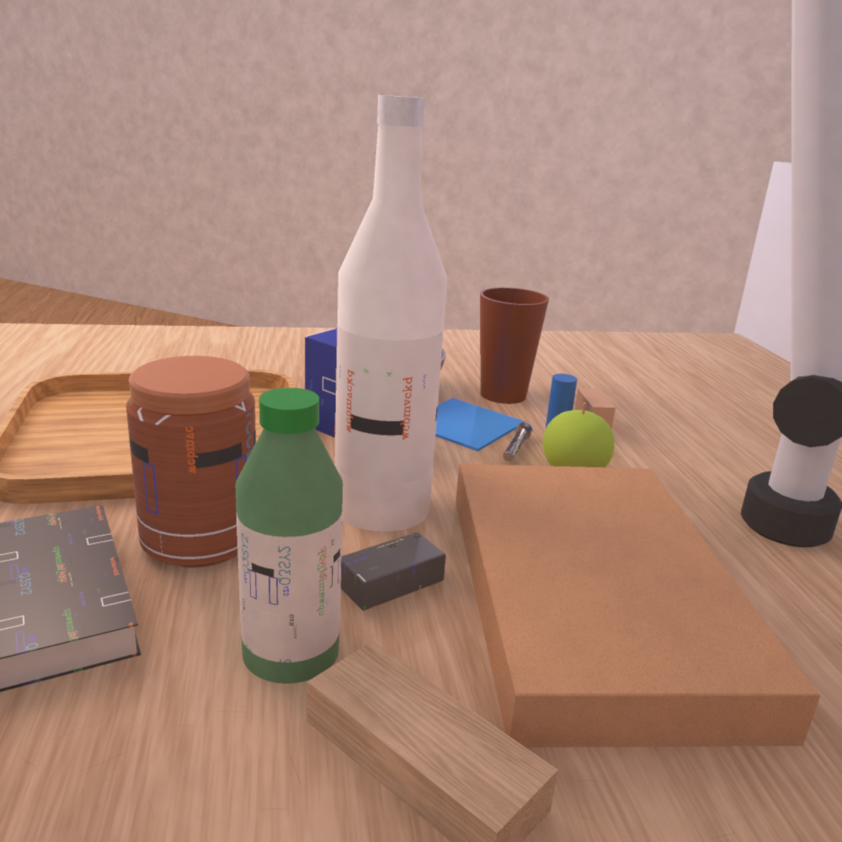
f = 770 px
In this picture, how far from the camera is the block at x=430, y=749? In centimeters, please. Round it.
35
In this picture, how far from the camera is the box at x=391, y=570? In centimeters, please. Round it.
49
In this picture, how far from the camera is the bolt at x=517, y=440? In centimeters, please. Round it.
71
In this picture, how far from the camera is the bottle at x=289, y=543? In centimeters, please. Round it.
39
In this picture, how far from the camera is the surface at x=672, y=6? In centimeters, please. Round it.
277
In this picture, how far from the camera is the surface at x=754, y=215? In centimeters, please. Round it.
289
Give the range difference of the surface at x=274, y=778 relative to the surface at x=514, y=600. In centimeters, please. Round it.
-8
